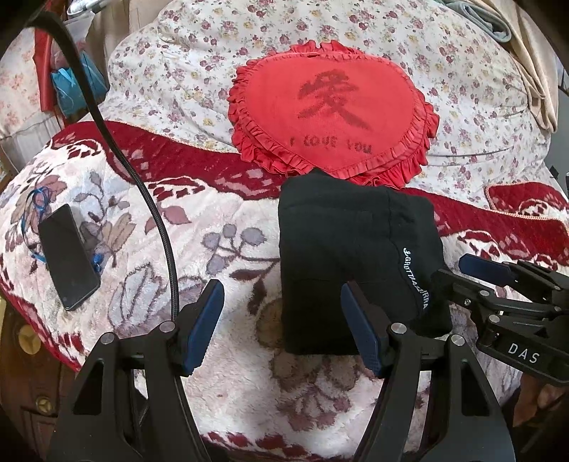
The estimated depth of the spot at pixel (283, 382) from the camera is 6 inches.
A straight line from the spot at pixel (283, 382) to the blanket located at (178, 227) would be 9 inches long.
Between the blanket located at (178, 227) and the spot at pixel (350, 219), the one more in the foreground is the spot at pixel (350, 219).
The spot at pixel (242, 344) is at a depth of 7 inches.
